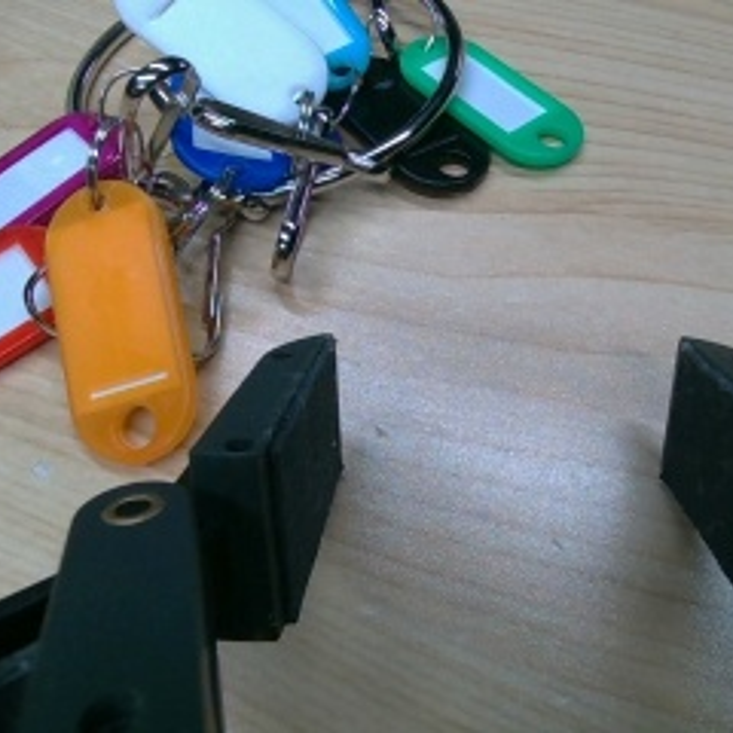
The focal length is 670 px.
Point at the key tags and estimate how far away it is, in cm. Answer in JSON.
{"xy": [126, 306], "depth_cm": 10.8}
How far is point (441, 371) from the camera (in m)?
0.119
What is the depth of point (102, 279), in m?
0.109
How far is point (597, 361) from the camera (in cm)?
12.0
